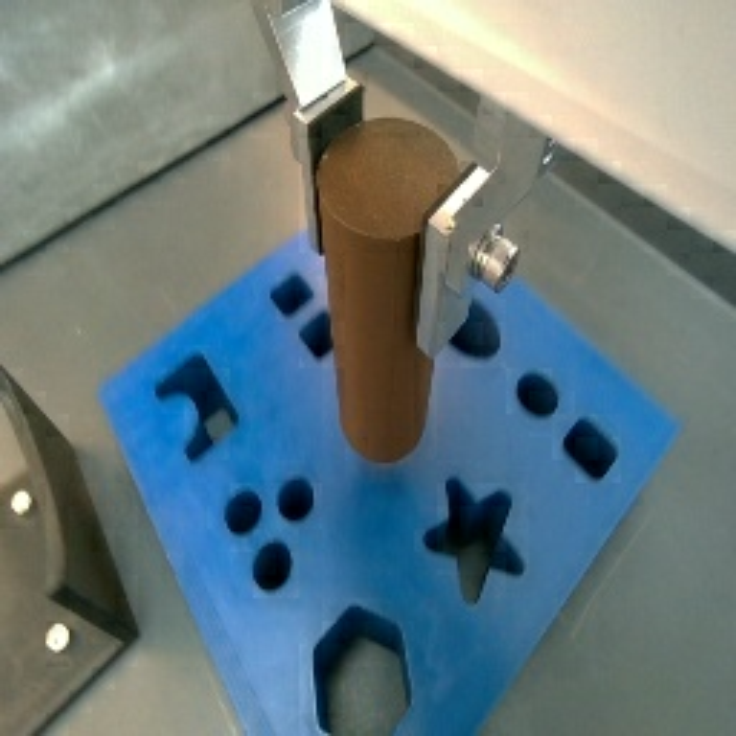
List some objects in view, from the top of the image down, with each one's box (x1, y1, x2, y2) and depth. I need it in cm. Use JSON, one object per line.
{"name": "blue shape sorter board", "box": [101, 236, 676, 736], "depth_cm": 21.4}
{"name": "black plastic part", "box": [0, 368, 138, 736], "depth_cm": 19.9}

